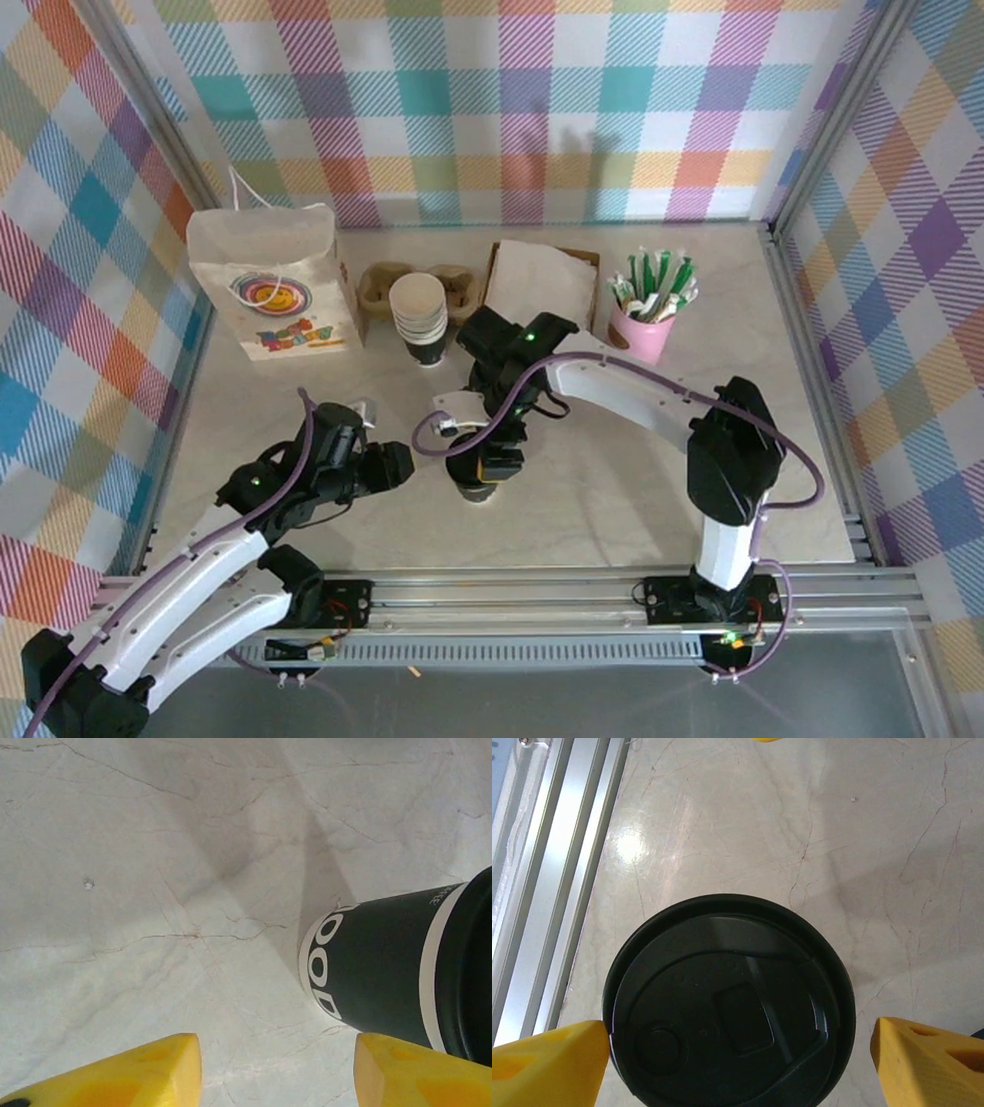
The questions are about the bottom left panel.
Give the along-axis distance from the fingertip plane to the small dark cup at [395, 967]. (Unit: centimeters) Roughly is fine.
~6 centimeters
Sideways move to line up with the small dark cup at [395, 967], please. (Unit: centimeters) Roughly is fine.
right: 5 centimeters
